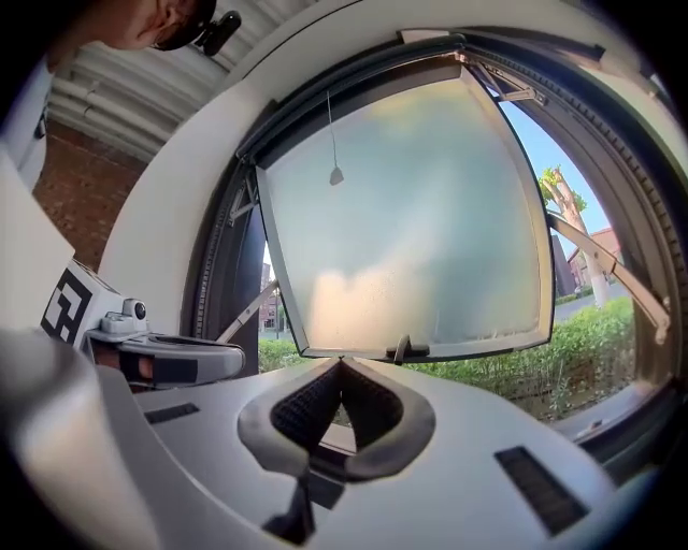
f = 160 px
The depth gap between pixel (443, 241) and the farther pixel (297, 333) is 8.4in.
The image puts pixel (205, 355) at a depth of 3.7in.
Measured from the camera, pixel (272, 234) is 21.7in away.
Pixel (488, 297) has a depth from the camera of 12.4in.
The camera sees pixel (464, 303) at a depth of 13.6in.
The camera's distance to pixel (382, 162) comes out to 15.1in.
